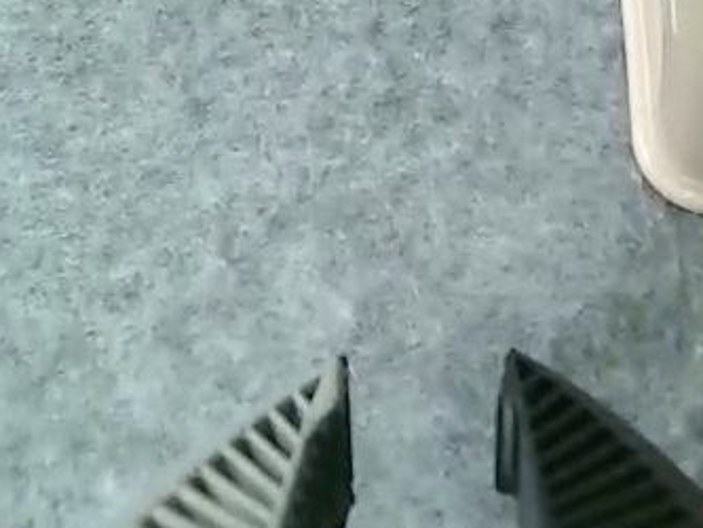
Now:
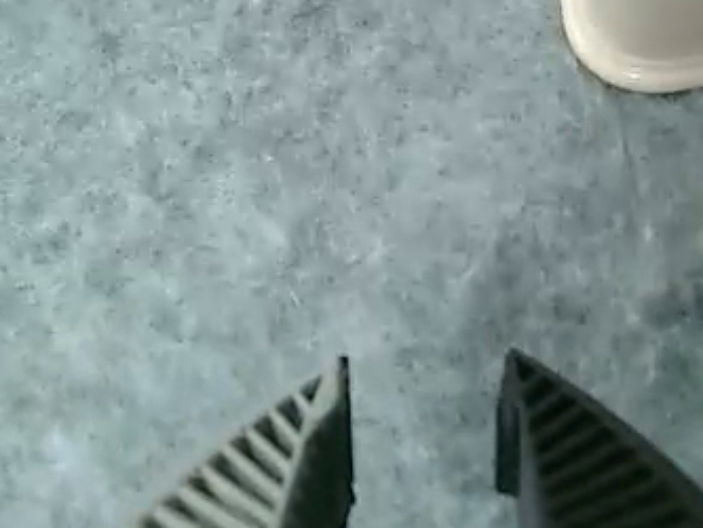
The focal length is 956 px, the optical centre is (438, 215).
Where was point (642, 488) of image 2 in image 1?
on the gripper
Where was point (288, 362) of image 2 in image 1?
hidden
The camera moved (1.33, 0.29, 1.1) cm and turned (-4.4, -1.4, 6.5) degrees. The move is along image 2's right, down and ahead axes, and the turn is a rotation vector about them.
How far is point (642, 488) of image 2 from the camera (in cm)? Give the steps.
In image 1: it moves with the camera, so can't triangulate
Estimated depth ~ 10.1 cm
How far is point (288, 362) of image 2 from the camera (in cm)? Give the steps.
In image 1: hidden, so can't triangulate
Estimated depth ~ 16.9 cm
